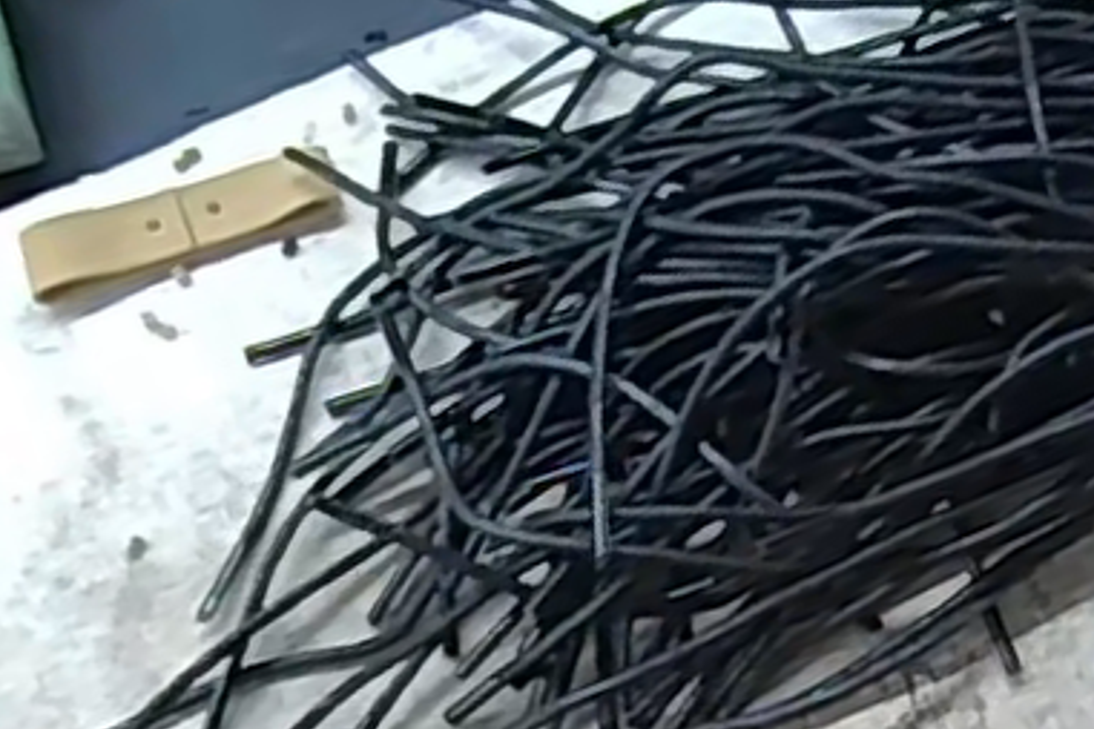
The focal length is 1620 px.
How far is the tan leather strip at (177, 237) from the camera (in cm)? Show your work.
Endpoints: (26, 275), (337, 192)
Actual span ≈ 6.4 cm
Apparent span = √((337 − 26)² + (275 − 192)²) = 322 px
Distance from the camera = focal length × actual span / apparent span = 1620 × 6.4 / 322 = 32.2 cm
